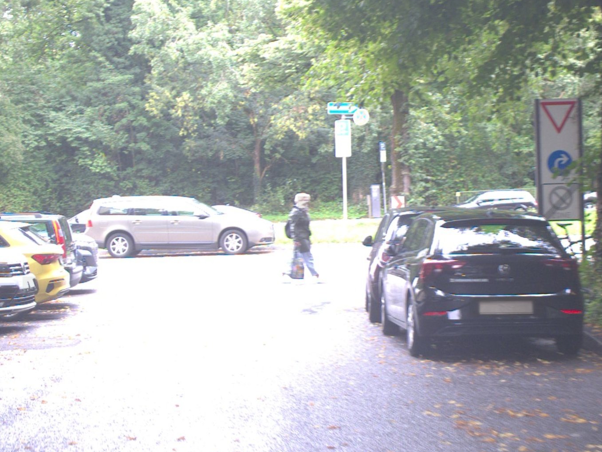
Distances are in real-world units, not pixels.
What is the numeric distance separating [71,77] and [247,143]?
32.5ft

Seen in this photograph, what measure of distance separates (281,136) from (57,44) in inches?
506

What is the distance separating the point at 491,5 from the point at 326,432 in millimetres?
13523

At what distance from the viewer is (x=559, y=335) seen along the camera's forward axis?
14.6m

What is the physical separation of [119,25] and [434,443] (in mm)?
69257

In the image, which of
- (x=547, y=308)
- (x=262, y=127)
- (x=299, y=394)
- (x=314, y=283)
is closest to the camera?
(x=299, y=394)

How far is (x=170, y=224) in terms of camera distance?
1472 inches

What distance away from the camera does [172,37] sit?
7030 cm

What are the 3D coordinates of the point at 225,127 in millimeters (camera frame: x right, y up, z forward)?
(-3883, 5025, 77710)

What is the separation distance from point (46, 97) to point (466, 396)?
218ft

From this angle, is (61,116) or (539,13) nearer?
(539,13)

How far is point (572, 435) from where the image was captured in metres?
9.74

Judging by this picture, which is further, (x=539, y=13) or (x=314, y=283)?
(x=314, y=283)

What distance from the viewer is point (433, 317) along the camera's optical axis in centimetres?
1434

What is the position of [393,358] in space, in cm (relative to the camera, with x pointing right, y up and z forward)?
(91, -129, 1494)

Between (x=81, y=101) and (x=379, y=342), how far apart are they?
62.3 m

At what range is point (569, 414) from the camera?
1076cm

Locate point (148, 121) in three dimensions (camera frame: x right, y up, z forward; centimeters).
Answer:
(-749, 508, 7456)

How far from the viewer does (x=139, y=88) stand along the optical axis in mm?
75793

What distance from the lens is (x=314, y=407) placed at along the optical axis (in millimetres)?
10989

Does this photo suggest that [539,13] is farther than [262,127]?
No

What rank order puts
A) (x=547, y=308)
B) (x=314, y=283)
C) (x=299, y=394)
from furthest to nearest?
(x=314, y=283) > (x=547, y=308) > (x=299, y=394)

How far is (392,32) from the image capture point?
23.0 m
